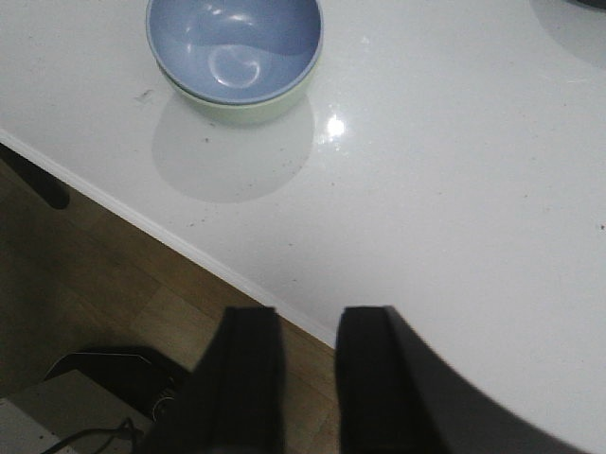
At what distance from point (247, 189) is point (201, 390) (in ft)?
1.015

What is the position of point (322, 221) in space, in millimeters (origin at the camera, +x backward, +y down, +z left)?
(-377, 5, -18)

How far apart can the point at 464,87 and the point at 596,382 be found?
26.2 cm

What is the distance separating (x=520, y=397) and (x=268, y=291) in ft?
0.630

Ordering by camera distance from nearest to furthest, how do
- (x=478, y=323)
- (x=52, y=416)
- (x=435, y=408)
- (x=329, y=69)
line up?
(x=435, y=408)
(x=478, y=323)
(x=329, y=69)
(x=52, y=416)

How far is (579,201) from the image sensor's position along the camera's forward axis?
386 millimetres

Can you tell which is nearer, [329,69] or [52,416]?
[329,69]

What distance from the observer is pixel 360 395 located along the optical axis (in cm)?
8.5

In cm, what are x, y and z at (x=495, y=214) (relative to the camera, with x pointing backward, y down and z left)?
(-38.1, -0.2, -15.9)

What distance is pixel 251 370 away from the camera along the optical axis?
87 millimetres

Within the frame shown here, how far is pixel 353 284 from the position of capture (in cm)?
35.7

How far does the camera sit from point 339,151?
0.402 metres

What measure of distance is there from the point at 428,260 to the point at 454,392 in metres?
0.296

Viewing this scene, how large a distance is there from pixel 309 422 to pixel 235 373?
41.16 inches

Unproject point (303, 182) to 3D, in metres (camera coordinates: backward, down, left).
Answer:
(-0.390, -0.029, -0.003)

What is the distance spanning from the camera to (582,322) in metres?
0.348

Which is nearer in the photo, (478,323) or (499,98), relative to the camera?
(478,323)

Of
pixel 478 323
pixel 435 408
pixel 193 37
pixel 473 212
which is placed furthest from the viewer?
pixel 193 37

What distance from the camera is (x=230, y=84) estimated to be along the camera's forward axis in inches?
16.76

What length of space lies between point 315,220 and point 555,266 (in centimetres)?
18.9

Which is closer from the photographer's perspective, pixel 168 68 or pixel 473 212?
pixel 168 68

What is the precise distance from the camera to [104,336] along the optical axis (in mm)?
1111

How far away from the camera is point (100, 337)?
111.0 centimetres
